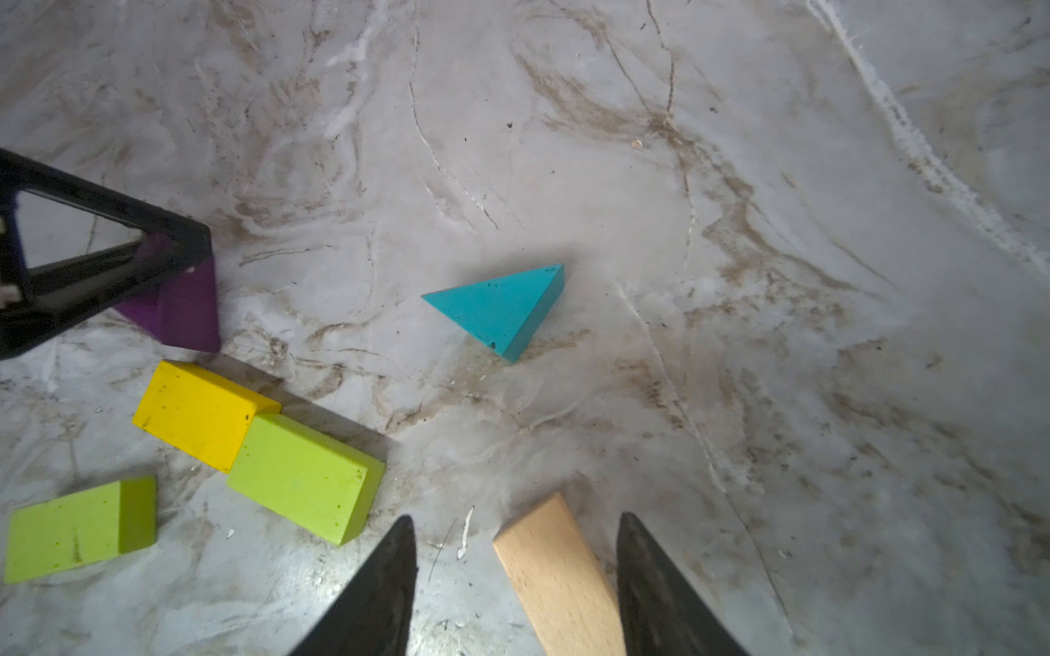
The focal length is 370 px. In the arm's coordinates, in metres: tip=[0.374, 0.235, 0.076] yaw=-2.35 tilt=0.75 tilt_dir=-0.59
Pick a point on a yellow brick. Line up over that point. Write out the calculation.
Yellow brick: pixel (194, 411)
Going straight down, the gripper lands at: (540, 505)
Offset right in the picture ≈ -0.155 m
Offset up in the picture ≈ 0.032 m
Picture right, in the arm's axes = (cos(yaw), sin(yaw)) = (cos(-2.35), sin(-2.35)) = (-0.703, -0.711)
Picture up, in the arm's axes = (-sin(yaw), cos(yaw)) = (0.711, -0.703)
Move = offset right · picture right + offset up · picture up = -0.155 · (-0.703, -0.711) + 0.032 · (0.711, -0.703) = (0.132, 0.088) m
Target = tip + move = (0.374, 0.235) + (0.132, 0.088) = (0.506, 0.323) m
Distance to move = √(0.132² + 0.088²) = 0.159 m
Lined up before moving (within 0.02 m)? 0.159 ≥ 0.02, so no
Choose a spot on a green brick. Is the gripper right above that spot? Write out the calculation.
Green brick: pixel (297, 472)
Going straight down, the gripper lands at: (540, 505)
Offset right in the picture ≈ -0.100 m
Offset up in the picture ≈ 0.009 m
Picture right, in the arm's axes = (cos(yaw), sin(yaw)) = (cos(-2.35), sin(-2.35)) = (-0.703, -0.711)
Picture up, in the arm's axes = (-sin(yaw), cos(yaw)) = (0.711, -0.703)
Move = offset right · picture right + offset up · picture up = -0.100 · (-0.703, -0.711) + 0.009 · (0.711, -0.703) = (0.077, 0.065) m
Target = tip + move = (0.374, 0.235) + (0.077, 0.065) = (0.451, 0.300) m
Distance to move = √(0.077² + 0.065²) = 0.101 m
Lined up (within 0.02 m)? 0.101 ≥ 0.02, so no
